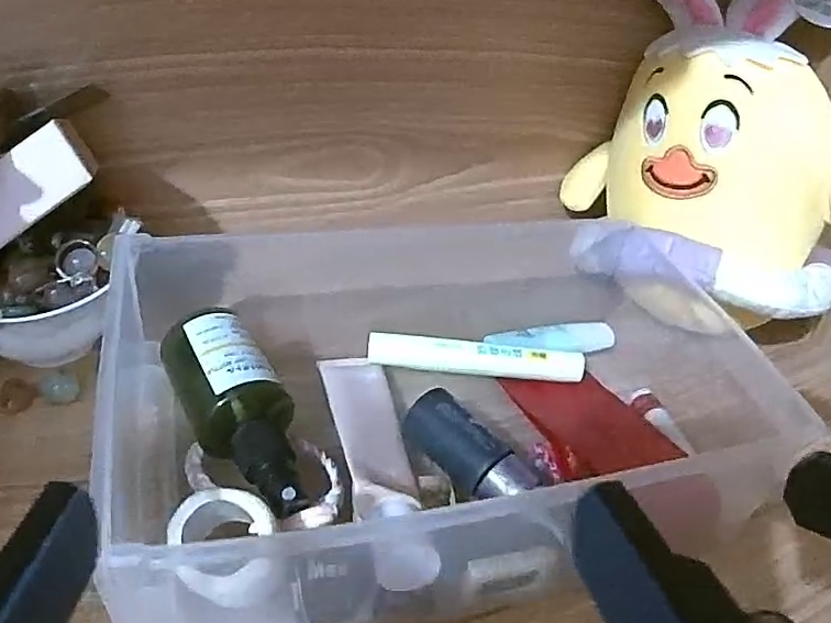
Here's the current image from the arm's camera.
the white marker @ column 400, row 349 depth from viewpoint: 0.325 m
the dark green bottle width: 0.039 m
